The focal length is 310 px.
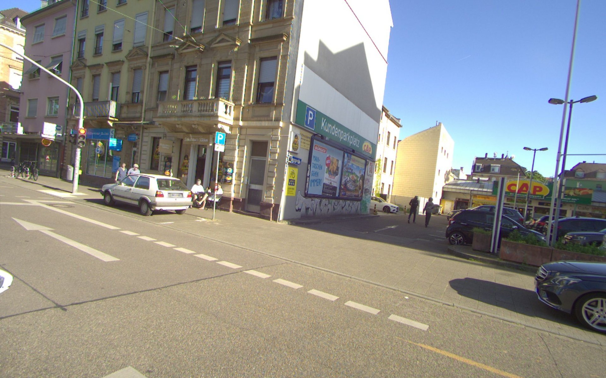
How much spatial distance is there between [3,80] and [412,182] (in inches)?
2097

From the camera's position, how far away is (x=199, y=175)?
54.5 ft

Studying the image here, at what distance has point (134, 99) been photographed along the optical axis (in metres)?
19.6

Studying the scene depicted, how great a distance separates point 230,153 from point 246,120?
1.65m

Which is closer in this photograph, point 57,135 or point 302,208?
point 302,208

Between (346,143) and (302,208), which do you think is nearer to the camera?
(302,208)

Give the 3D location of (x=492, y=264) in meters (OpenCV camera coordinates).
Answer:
(5.64, 1.92, 9.34)

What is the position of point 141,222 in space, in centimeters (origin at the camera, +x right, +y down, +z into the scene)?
(-532, 77, 1015)

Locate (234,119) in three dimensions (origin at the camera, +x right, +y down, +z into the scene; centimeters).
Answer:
(-323, -348, 1450)

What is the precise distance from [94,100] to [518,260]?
85.4 feet

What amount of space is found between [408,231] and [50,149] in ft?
89.1

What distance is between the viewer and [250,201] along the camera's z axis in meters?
14.4

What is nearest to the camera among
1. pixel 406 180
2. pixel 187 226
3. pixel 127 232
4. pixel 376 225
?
pixel 127 232

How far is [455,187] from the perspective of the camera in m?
49.6

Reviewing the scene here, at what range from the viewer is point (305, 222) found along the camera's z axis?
13.8 meters

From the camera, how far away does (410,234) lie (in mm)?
14483

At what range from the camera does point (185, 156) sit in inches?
680

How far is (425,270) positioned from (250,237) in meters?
5.08

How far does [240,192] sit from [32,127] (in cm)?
2405

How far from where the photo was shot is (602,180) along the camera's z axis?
75.5 m

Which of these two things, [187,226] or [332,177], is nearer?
[187,226]

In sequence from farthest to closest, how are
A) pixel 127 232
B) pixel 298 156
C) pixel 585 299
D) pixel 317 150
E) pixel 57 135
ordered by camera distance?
pixel 57 135
pixel 317 150
pixel 298 156
pixel 127 232
pixel 585 299

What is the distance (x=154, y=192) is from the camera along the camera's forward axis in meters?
10.9
